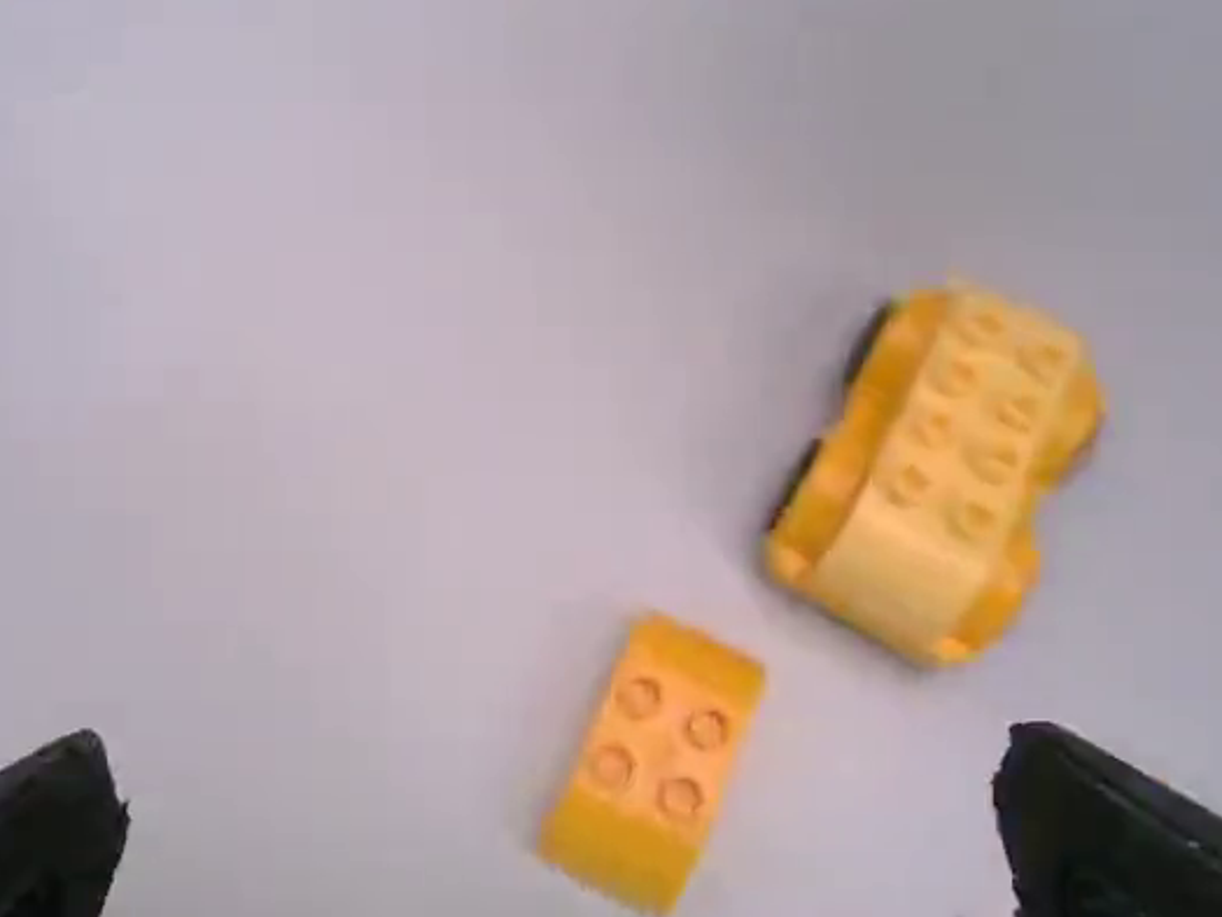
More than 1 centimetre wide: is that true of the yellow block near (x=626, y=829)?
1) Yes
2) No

1

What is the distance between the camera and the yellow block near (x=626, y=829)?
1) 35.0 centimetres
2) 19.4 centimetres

2

